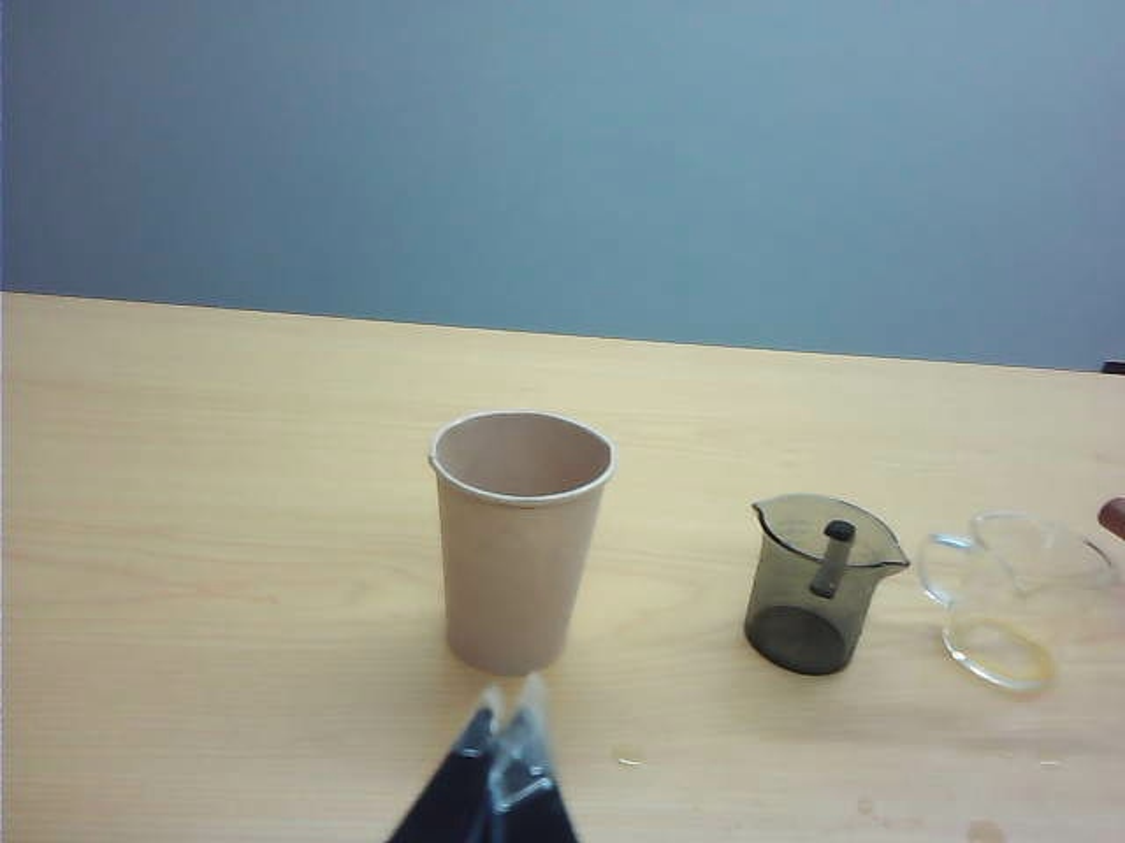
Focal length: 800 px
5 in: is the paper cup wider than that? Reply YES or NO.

NO

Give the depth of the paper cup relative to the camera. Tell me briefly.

Around 13.6 in.

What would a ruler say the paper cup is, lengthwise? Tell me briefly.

Roughly 4.3 in.

